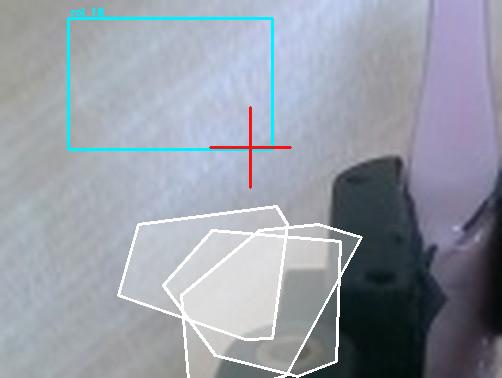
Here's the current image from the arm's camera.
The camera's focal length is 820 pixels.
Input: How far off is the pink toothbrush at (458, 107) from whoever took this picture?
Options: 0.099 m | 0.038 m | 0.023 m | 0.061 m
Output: 0.099 m
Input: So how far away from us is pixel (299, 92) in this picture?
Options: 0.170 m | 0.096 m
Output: 0.170 m
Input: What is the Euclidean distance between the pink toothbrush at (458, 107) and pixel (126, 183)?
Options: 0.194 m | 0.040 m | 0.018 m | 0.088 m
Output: 0.088 m
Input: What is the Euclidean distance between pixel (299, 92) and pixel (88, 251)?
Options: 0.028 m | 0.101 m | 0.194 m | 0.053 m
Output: 0.053 m
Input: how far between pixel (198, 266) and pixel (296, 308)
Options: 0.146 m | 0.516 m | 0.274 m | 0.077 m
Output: 0.077 m
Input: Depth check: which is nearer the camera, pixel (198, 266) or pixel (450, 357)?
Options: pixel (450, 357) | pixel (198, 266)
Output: pixel (450, 357)
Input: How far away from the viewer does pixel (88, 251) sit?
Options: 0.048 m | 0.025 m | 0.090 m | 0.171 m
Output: 0.171 m
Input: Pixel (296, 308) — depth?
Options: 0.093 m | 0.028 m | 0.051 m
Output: 0.093 m
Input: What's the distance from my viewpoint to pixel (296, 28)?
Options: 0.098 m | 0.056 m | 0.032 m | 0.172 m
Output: 0.172 m
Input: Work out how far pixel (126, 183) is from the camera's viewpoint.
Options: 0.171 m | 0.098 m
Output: 0.171 m
